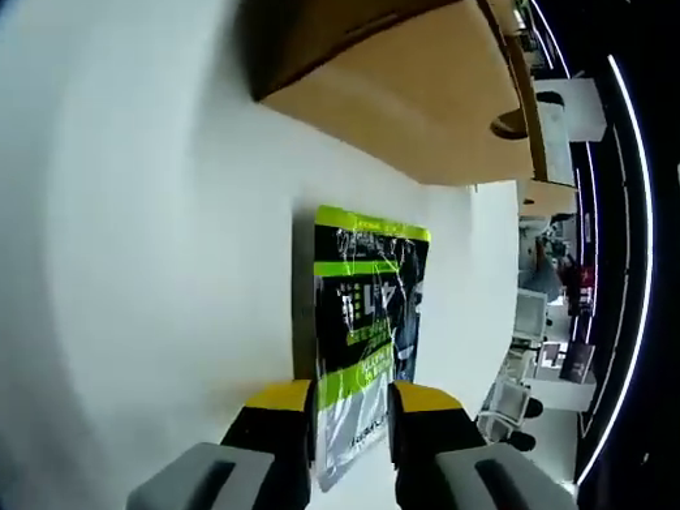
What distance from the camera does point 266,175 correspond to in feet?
0.361

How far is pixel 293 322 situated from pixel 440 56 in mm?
121

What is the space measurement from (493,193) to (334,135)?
418 mm

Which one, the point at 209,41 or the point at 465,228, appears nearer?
the point at 209,41

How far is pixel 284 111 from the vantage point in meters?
0.111

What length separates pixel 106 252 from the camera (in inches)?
2.53

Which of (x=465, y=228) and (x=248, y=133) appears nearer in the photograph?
(x=248, y=133)

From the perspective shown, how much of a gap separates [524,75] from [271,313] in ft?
1.421

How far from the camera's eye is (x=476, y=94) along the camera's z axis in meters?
0.081

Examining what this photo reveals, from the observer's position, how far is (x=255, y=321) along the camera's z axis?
0.108 metres

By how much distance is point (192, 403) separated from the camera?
84 mm

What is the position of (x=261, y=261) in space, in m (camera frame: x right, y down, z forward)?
(-0.032, 0.003, 0.110)

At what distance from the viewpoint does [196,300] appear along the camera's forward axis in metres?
0.089

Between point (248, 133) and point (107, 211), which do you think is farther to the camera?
point (248, 133)

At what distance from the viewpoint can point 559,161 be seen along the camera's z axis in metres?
0.748

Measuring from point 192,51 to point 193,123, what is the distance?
35mm

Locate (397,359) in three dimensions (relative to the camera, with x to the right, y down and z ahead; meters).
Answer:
(0.039, 0.070, 0.173)

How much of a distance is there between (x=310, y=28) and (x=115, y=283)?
0.386ft

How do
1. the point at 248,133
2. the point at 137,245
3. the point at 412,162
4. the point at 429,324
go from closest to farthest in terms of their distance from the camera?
the point at 137,245 < the point at 248,133 < the point at 412,162 < the point at 429,324

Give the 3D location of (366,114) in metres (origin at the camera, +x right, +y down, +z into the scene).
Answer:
(0.012, -0.062, 0.109)

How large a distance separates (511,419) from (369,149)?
8.739 ft

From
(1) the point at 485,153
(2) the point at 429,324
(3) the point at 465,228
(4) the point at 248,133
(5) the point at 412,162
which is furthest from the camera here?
(3) the point at 465,228

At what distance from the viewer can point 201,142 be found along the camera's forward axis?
0.287ft
